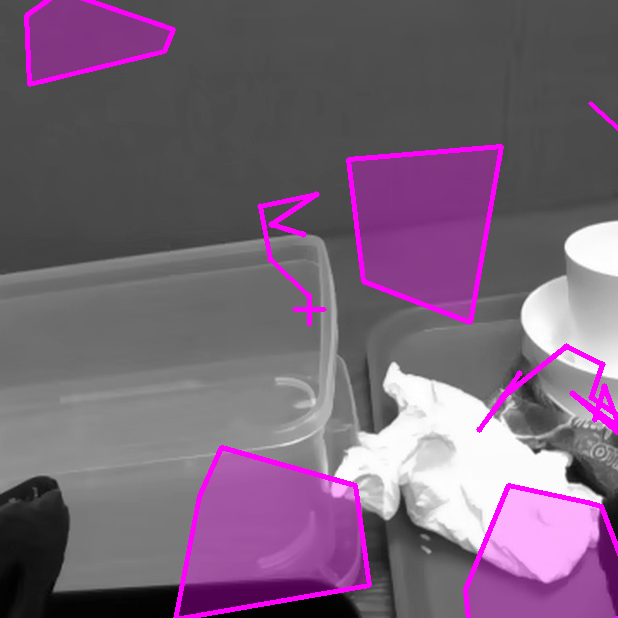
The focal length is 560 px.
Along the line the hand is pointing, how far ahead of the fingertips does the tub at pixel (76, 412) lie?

0.247 m

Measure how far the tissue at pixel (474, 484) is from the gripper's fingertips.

0.183 m

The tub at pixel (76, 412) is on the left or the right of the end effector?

left

